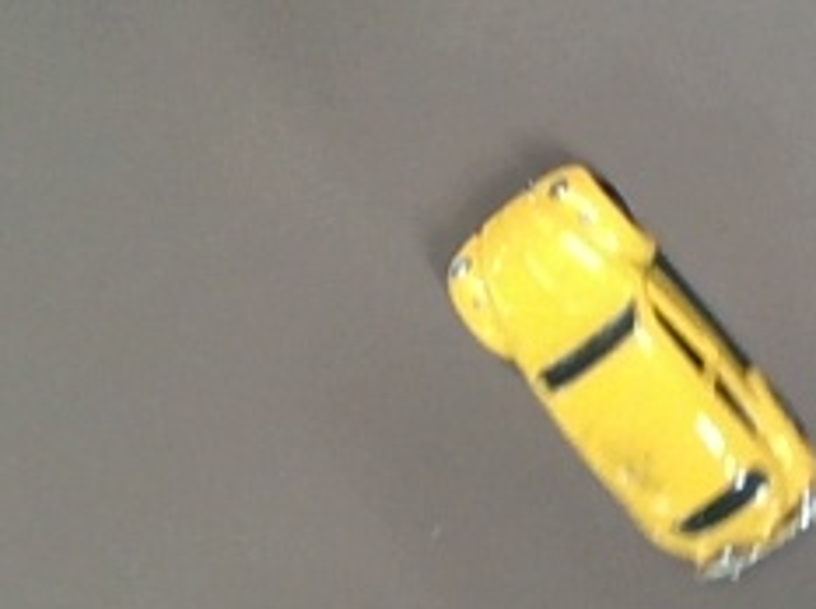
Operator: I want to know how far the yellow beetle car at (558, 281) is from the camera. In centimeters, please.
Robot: 31 cm
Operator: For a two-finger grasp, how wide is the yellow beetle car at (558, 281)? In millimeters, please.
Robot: 46 mm
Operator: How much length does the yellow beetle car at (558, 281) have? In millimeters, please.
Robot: 108 mm
